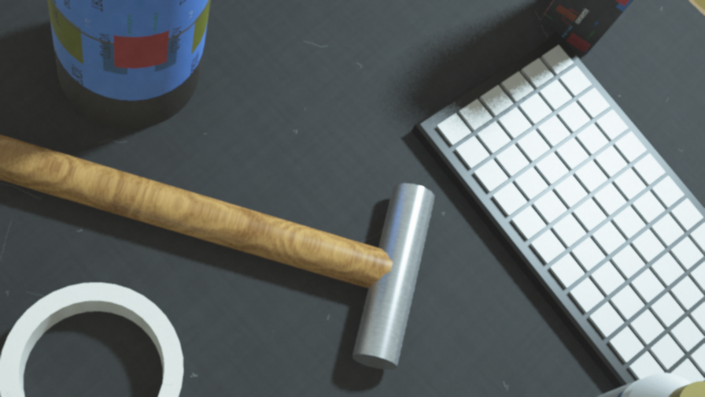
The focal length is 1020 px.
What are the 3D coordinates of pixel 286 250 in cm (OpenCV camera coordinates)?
(-3.9, 3.0, 59.4)

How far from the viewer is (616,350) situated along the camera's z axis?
622 mm

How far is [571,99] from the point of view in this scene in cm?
68.1

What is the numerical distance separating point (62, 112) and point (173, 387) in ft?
0.61

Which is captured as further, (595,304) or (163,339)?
(595,304)

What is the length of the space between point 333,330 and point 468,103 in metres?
0.17

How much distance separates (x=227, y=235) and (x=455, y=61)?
207 mm

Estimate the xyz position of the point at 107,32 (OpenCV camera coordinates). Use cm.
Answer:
(-12.5, -8.4, 51.7)

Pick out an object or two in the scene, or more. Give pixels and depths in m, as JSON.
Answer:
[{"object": "hammer", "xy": [254, 234], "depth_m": 0.592}]

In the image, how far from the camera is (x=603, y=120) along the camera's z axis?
2.222 feet

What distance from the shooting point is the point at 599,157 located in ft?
2.19

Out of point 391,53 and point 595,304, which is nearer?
point 595,304

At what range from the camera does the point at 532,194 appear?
2.121 ft

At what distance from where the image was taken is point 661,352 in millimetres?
627

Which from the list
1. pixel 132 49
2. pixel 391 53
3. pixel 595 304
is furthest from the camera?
pixel 391 53

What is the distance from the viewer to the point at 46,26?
0.64 meters

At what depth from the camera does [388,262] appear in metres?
0.60

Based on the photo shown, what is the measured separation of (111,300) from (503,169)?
0.26 metres
